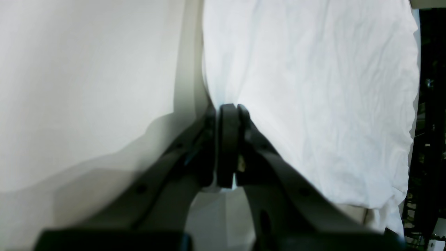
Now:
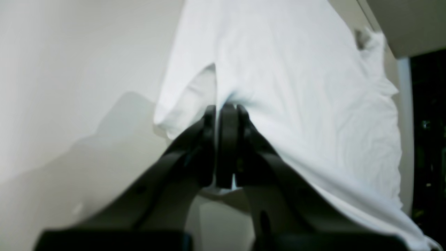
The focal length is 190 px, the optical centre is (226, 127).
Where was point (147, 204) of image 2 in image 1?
on the gripper
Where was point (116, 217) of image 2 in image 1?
on the gripper
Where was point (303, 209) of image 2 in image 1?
on the gripper
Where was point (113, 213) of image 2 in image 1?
on the gripper
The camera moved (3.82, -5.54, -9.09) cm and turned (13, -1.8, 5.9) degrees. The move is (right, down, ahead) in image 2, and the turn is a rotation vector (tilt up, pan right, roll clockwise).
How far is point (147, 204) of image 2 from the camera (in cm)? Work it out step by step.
In image 1: it moves with the camera, so can't triangulate
Depth ≈ 5.6 cm
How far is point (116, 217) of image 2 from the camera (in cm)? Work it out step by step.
In image 1: it moves with the camera, so can't triangulate
Depth ≈ 5.2 cm
